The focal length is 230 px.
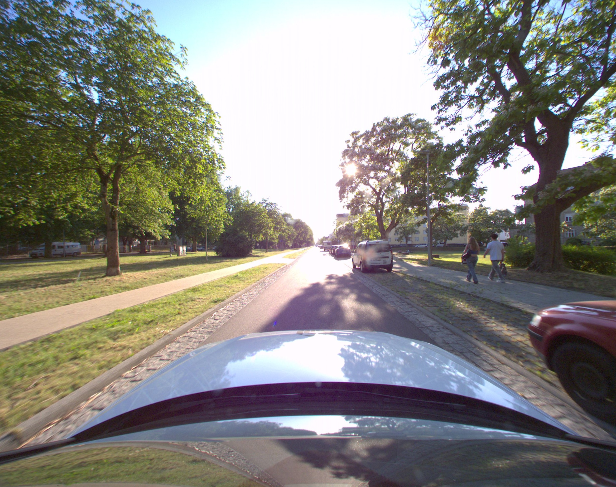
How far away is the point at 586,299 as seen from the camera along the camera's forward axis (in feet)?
8.30

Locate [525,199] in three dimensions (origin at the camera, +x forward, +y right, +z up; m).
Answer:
(9.83, 9.09, 1.80)

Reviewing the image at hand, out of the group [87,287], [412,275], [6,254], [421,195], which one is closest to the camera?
[87,287]

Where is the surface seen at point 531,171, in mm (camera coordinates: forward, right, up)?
(9615, 9125, 2889)

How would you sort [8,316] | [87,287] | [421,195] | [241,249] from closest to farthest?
[8,316]
[87,287]
[421,195]
[241,249]

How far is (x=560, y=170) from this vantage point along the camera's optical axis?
7997 millimetres

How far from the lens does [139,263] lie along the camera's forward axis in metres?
17.1

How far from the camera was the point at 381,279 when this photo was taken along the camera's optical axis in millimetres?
10190

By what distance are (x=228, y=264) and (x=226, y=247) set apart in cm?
902

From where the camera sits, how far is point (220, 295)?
6903 millimetres

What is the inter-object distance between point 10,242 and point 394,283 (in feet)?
191

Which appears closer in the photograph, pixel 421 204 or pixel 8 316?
pixel 8 316

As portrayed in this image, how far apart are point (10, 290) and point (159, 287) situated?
3746mm

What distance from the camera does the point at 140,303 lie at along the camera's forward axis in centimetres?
579

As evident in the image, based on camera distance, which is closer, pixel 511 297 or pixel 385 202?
pixel 511 297

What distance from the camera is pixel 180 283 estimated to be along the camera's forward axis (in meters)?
9.03

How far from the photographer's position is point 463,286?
7.48 meters

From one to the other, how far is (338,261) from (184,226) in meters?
32.6

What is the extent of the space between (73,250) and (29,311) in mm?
48685

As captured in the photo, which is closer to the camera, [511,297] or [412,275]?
[511,297]

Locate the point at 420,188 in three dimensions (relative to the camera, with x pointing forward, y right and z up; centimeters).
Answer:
(1706, 802, 391)

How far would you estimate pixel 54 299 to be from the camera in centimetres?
590

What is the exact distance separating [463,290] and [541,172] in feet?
18.4
